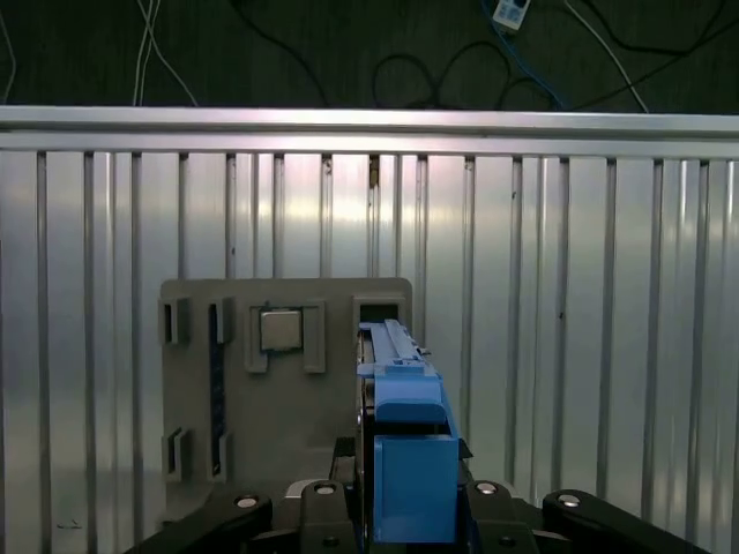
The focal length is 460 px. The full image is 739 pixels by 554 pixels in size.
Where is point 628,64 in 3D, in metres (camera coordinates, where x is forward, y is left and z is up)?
(1.208, -0.698, 0.583)

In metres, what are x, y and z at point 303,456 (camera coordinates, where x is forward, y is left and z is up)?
(0.378, 0.053, -0.144)

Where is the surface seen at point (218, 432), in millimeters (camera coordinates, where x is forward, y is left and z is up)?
(368, 120, -121)

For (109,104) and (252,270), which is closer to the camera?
(252,270)

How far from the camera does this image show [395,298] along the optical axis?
1.155 feet

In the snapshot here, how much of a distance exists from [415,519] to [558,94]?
132.7 centimetres

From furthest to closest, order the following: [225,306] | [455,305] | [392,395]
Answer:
[455,305] → [225,306] → [392,395]

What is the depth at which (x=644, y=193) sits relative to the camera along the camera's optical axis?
384 mm

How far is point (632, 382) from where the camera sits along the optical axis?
389 mm

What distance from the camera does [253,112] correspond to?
0.38 m

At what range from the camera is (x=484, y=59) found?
47.31 inches

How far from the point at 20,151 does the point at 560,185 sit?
0.46 metres

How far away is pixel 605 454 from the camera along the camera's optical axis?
1.286ft

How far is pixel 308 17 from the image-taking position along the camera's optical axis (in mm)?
1195

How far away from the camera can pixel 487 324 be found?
1.270 ft

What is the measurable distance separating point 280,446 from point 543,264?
0.27 metres

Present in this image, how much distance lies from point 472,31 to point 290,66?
1.606ft

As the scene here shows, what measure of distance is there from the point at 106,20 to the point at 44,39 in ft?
0.59

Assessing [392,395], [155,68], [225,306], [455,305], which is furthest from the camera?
[155,68]

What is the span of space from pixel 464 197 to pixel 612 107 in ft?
3.54

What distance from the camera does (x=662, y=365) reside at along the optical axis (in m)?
0.39

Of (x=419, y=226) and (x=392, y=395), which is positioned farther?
(x=419, y=226)

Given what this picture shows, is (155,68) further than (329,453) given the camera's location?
Yes
